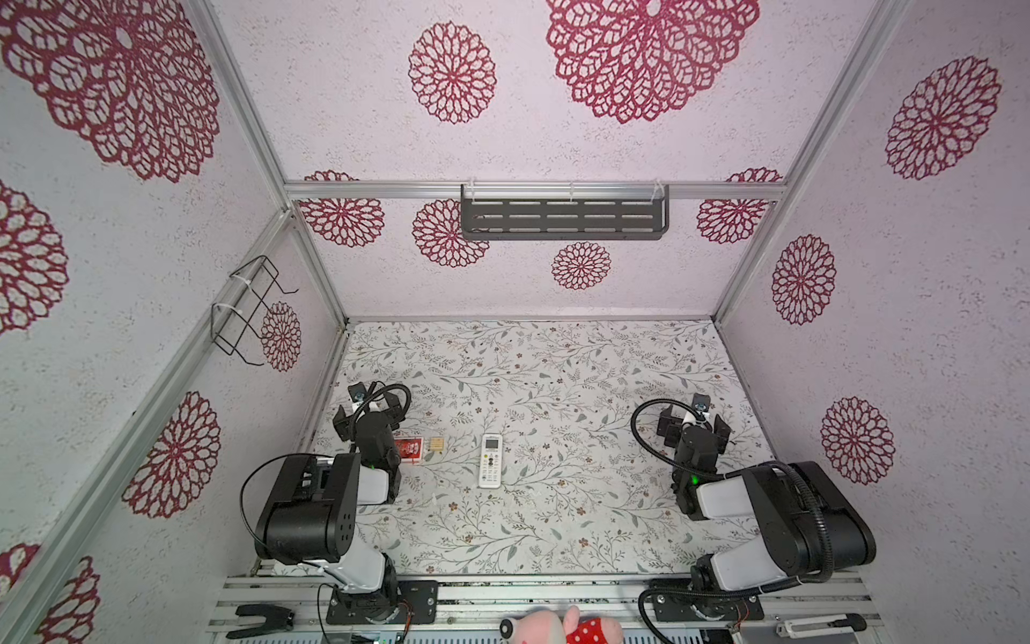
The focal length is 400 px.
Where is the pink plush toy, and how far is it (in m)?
(537, 626), 0.674 m
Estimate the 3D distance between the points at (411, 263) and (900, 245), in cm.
105.9
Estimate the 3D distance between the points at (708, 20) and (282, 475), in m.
1.017
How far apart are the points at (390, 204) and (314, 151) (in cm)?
18.9
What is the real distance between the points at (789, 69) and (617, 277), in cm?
56.6
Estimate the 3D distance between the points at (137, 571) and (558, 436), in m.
0.786
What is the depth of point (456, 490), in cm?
89.9
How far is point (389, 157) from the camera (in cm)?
90.1
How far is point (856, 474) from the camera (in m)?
0.793
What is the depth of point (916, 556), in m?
0.674
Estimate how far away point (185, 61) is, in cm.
68.4
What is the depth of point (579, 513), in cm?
85.9
